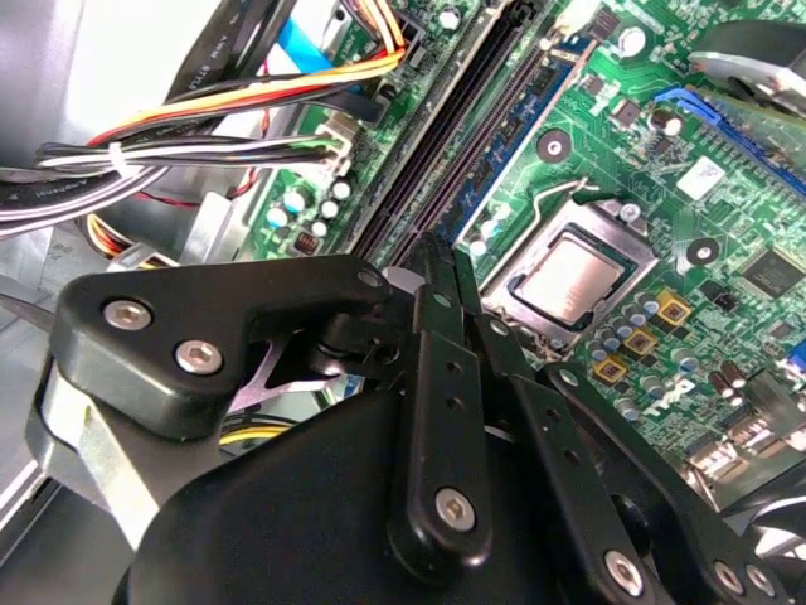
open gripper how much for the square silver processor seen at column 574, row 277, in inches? 1.3 in
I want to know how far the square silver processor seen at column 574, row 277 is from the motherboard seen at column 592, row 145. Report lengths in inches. 2.0 in
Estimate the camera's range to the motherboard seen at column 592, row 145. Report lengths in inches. 6.9 in
